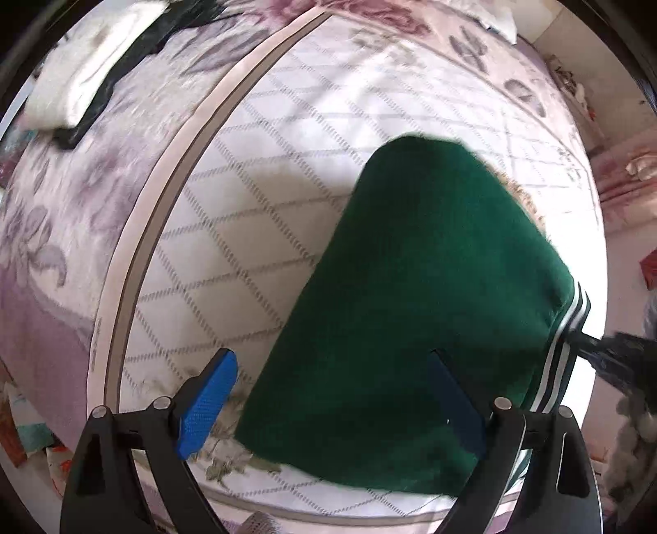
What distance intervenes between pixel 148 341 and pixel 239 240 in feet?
0.465

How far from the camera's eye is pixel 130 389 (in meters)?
0.187

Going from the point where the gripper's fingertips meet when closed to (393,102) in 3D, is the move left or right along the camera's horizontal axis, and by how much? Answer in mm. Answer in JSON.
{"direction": "right", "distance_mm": 85}

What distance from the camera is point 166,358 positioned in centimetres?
20.2

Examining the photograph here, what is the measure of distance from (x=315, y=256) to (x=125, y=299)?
213 millimetres

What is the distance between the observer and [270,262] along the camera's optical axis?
234 millimetres

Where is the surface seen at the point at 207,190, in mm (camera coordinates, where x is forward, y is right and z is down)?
(230, -133, -94)

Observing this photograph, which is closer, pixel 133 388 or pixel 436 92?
pixel 133 388

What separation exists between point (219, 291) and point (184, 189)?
0.121 meters

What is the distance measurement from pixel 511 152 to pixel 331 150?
0.343 m

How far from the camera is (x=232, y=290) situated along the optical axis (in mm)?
224

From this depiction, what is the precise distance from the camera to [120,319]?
196mm

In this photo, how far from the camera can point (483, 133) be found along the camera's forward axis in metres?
0.323

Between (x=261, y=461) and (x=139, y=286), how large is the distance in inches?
8.62

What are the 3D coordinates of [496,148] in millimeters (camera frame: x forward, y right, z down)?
(324, 275, -225)

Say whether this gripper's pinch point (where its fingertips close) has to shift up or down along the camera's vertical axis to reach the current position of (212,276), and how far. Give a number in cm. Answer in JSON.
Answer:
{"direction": "up", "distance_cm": 3.8}

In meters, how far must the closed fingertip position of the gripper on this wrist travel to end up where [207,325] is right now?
0.146

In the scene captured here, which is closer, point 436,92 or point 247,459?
point 247,459

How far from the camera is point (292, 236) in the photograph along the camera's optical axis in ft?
0.793

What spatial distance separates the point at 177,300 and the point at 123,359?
99 mm

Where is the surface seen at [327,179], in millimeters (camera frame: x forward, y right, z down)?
(256, -7, -107)

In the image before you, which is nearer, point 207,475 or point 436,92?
point 207,475

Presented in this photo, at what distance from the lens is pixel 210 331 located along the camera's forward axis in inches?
8.46

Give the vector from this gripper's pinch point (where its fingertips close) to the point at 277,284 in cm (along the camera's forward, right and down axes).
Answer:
(10.3, -5.3, -3.1)

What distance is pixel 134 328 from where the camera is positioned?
0.198 metres
